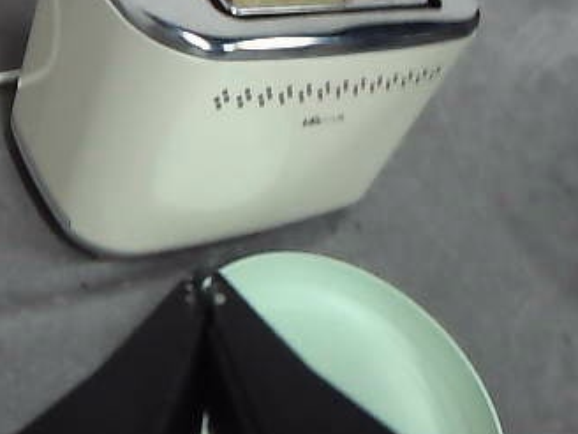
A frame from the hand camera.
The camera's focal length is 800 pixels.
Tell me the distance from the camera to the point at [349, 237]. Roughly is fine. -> 59 cm
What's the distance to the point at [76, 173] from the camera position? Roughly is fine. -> 44 cm
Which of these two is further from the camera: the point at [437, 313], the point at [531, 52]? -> The point at [531, 52]
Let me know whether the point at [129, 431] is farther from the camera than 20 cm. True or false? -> False
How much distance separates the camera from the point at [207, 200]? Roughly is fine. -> 46 cm
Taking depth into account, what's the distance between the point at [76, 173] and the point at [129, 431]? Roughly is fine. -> 37 cm
